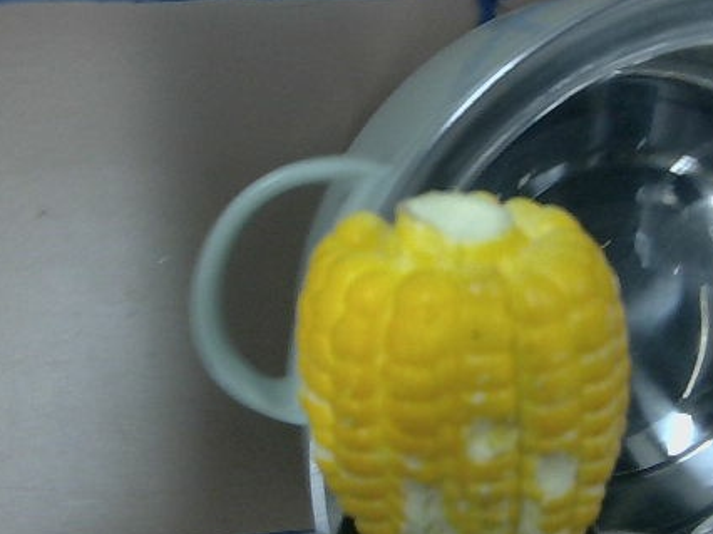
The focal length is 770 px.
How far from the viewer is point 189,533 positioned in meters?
0.34

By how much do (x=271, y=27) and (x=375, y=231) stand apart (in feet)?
0.64

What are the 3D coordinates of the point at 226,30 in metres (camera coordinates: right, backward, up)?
(-0.050, -0.296, 0.091)

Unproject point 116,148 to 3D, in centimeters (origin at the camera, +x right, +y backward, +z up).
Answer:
(-9.3, -30.2, 4.6)

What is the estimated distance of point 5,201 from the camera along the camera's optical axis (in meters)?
0.30

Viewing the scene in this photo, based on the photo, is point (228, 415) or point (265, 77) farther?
point (228, 415)

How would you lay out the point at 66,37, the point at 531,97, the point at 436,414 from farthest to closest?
1. the point at 66,37
2. the point at 531,97
3. the point at 436,414

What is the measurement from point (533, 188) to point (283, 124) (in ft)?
0.33

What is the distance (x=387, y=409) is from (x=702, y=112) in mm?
213

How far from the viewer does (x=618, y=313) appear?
0.388ft

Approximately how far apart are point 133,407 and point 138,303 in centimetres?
4.3

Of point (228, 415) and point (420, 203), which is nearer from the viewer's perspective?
point (420, 203)

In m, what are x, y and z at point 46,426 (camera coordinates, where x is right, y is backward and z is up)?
(-0.124, -0.322, -0.064)

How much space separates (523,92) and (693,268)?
0.15 m

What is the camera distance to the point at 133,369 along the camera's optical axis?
12.61 inches

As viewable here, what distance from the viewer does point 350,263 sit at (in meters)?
0.12

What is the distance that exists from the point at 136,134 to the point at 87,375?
99mm

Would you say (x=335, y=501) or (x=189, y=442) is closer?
(x=335, y=501)

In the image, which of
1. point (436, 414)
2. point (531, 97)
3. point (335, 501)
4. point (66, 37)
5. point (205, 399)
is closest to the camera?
point (436, 414)

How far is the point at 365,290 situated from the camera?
11.5 centimetres

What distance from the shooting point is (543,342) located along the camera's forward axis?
0.360 ft

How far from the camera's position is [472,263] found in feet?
0.38

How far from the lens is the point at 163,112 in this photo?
30.1 centimetres
